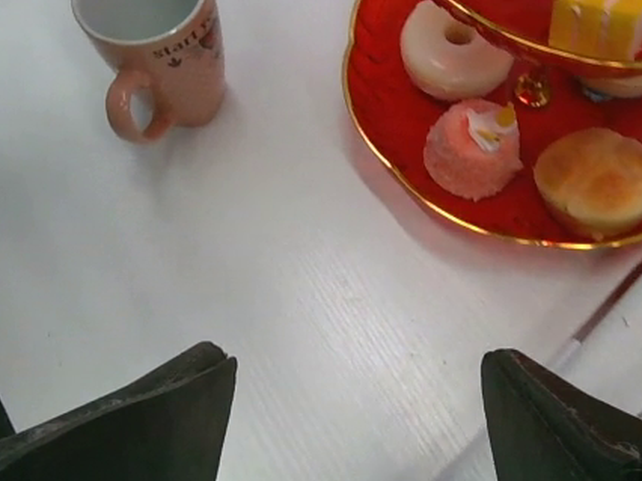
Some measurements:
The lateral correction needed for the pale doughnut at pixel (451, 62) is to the right.
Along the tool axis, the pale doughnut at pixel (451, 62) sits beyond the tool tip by 9.3 inches.
